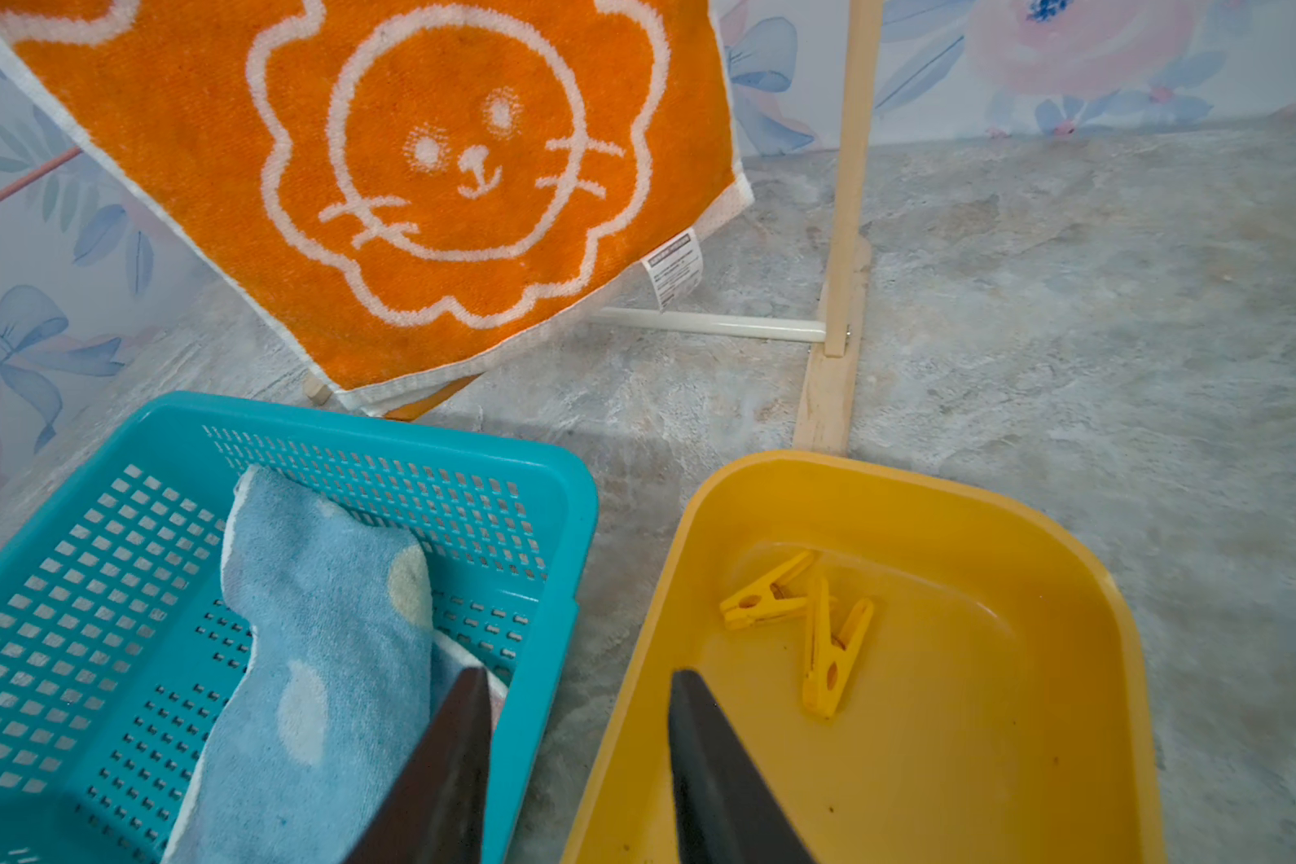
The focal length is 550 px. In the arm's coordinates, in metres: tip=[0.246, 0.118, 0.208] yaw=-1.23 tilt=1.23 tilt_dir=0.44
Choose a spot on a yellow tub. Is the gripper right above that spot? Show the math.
Yellow tub: pixel (904, 480)
Spot straight below the gripper: (716, 838)
Gap right in the picture ≈ 0.105 m
Gap up in the picture ≈ 0.111 m
Picture right, in the arm's axes = (cos(yaw), sin(yaw)) = (cos(-1.23), sin(-1.23)) = (0.334, -0.942)
Picture up, in the arm's axes = (-sin(yaw), cos(yaw)) = (0.942, 0.334)
Move = gap right × picture right + gap up × picture up = 0.105 × (0.334, -0.942) + 0.111 × (0.942, 0.334) = (0.140, -0.062) m
Target = tip + move = (0.246, 0.118) + (0.140, -0.062) = (0.386, 0.056) m
Length of the move = √(0.140² + (-0.062)²) = 0.153 m
Lined up (within 0.02 m)? 0.153 ≥ 0.02, so no
